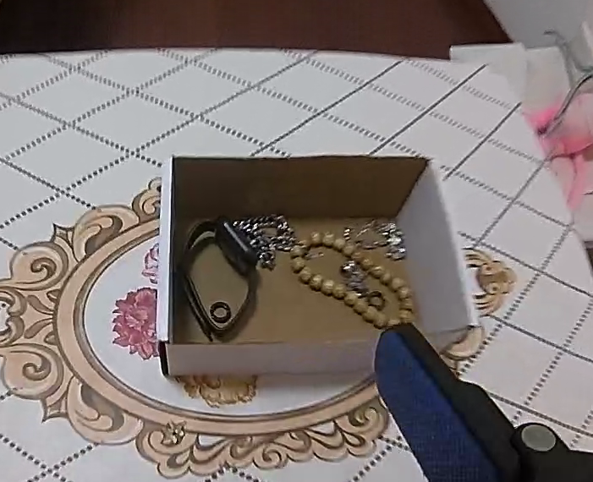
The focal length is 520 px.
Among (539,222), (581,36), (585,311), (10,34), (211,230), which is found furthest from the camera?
(10,34)

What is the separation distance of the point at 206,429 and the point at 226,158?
0.17 m

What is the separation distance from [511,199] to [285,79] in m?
0.23

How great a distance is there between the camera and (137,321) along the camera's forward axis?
1.055ft

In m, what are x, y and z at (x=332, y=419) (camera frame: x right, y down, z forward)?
(0.027, 0.112, 0.316)

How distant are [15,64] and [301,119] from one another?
0.27m

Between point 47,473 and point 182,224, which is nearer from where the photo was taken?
point 47,473

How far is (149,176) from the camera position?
37.5cm

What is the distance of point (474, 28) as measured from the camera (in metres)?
1.30

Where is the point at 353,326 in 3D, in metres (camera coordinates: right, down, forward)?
(0.040, 0.058, 0.347)

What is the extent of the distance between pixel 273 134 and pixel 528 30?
972 millimetres

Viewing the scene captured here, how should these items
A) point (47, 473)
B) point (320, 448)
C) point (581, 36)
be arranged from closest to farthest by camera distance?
point (47, 473)
point (320, 448)
point (581, 36)

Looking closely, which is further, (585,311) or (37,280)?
(585,311)

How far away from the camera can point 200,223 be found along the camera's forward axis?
13.23 inches

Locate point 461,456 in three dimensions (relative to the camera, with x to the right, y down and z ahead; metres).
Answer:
(0.032, 0.039, 0.085)

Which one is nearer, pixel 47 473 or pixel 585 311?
pixel 47 473

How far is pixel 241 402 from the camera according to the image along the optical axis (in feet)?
1.02

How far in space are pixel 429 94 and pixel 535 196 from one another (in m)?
0.14

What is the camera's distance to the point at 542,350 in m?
0.37

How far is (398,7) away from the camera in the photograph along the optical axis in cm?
128.1

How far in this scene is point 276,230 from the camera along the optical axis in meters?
0.37

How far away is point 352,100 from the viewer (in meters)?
0.45

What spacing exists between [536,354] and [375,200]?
0.18m
